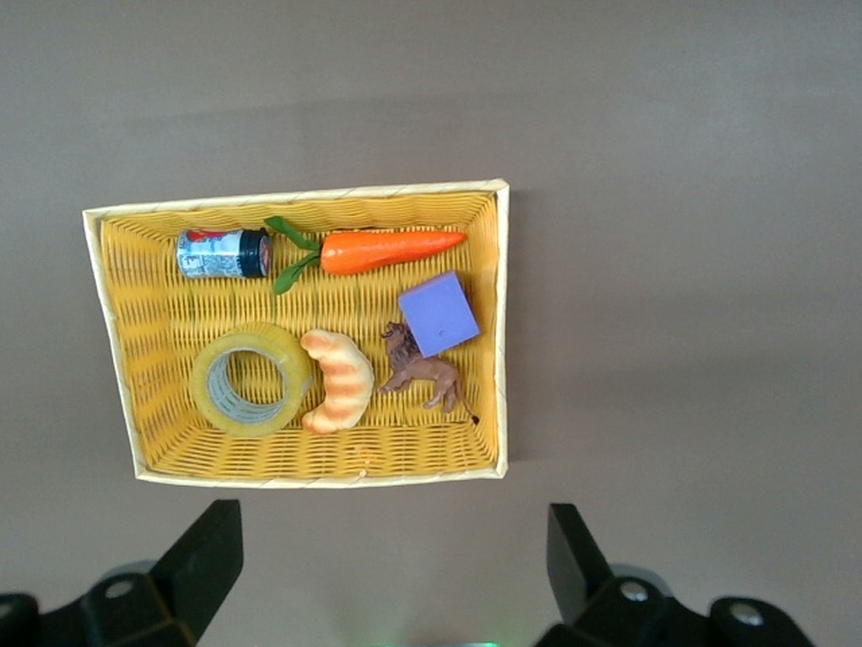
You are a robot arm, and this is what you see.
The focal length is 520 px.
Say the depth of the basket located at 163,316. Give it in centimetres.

55.6

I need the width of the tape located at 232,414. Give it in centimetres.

12.0

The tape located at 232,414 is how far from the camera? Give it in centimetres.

54.0

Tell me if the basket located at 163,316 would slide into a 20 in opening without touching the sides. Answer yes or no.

yes

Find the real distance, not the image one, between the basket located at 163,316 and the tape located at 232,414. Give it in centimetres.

13.1

